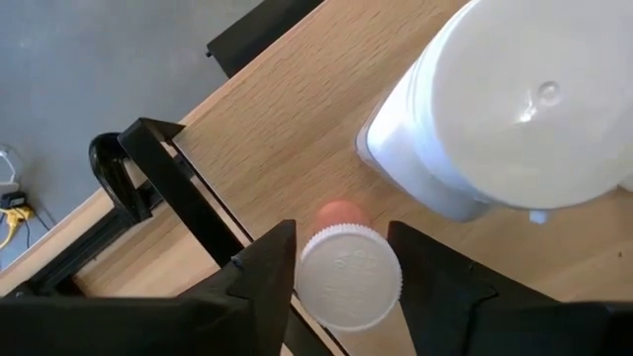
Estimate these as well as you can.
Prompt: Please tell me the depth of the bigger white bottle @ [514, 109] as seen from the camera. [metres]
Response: About 0.052 m.

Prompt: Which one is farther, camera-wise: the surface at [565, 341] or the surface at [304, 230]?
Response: The surface at [304, 230].

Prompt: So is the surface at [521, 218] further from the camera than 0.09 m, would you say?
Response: Yes.

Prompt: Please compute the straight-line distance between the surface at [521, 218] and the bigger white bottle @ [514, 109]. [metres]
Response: About 0.104 m.

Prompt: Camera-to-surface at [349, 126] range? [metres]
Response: About 0.135 m.

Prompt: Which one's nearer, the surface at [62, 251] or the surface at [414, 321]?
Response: The surface at [414, 321].

